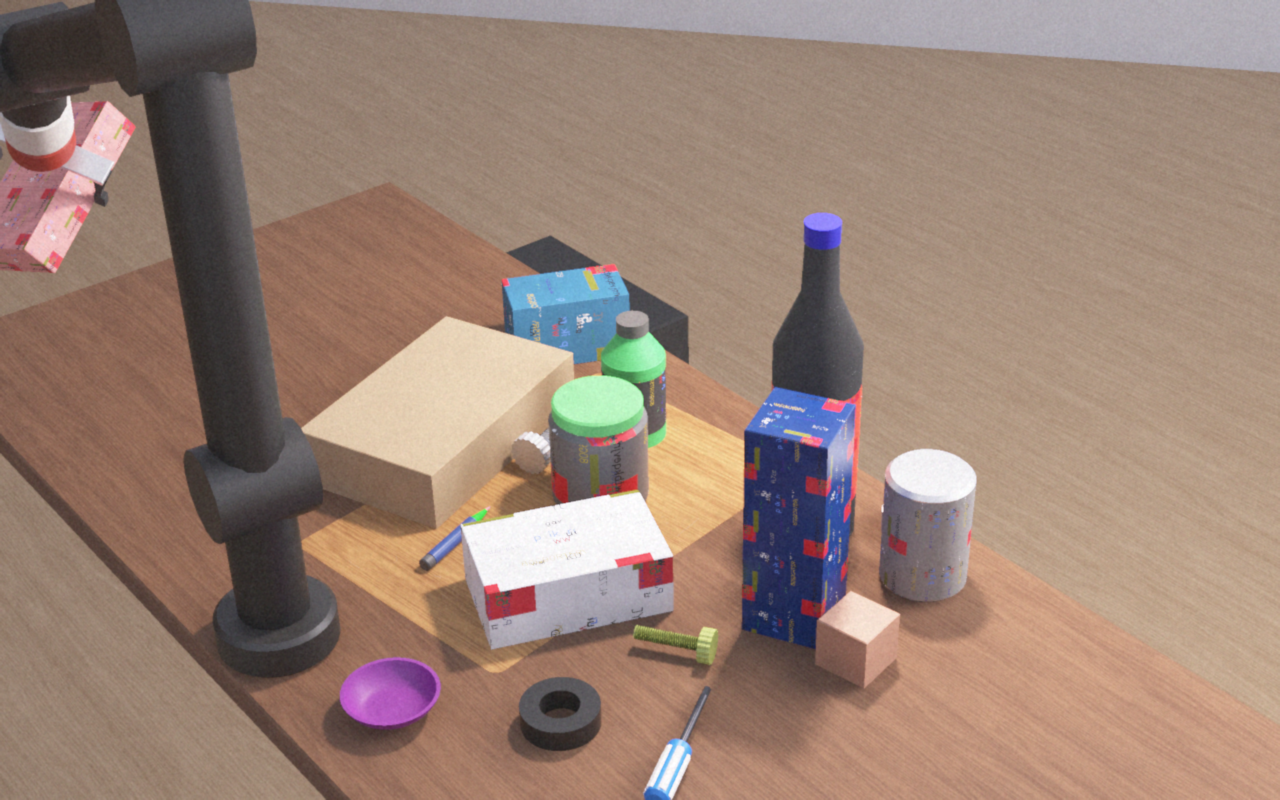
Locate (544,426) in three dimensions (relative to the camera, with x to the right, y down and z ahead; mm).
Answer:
(-92, 25, 1762)

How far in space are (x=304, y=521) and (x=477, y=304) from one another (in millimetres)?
408

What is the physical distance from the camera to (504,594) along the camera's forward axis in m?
1.471

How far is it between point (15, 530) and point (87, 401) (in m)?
1.514

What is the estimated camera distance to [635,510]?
5.101 feet

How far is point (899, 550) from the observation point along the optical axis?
4.972 feet

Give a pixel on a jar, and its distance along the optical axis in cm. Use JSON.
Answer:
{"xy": [598, 440], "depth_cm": 159.1}

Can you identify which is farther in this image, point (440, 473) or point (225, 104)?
point (440, 473)

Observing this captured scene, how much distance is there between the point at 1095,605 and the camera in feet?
9.806

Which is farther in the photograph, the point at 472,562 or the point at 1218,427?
the point at 1218,427

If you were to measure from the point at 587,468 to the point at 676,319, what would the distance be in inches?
55.22

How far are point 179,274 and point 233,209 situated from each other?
6.8cm

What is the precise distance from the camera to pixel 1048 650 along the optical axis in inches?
58.39

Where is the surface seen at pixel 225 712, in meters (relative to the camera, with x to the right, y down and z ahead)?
(-0.636, 0.480, 2.815)

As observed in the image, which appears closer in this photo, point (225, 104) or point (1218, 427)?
point (225, 104)

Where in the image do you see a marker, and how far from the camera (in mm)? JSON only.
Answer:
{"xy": [448, 543], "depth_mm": 1600}

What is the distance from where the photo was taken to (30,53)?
140.4cm

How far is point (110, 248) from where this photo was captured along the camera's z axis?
161.56 inches

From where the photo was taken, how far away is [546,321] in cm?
183.2
